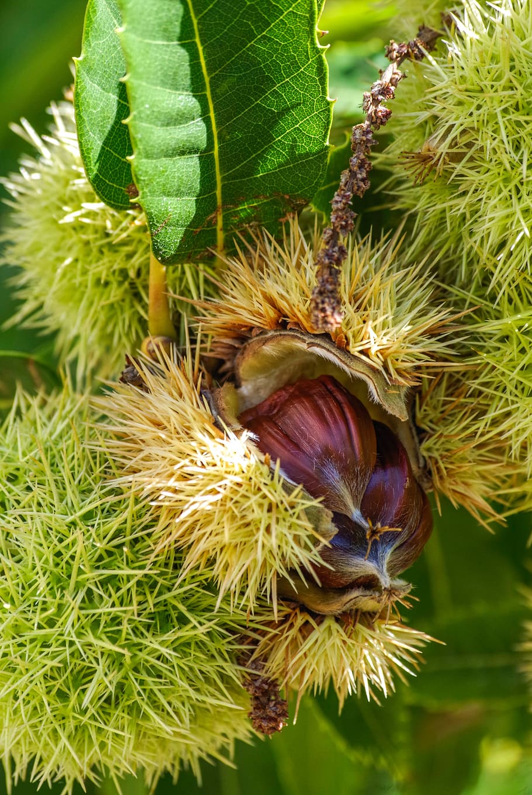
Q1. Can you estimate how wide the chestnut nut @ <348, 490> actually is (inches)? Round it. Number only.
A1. 1

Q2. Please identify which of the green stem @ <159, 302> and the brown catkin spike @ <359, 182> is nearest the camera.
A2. brown catkin spike

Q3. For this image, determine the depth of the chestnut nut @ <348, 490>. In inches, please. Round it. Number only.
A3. 6

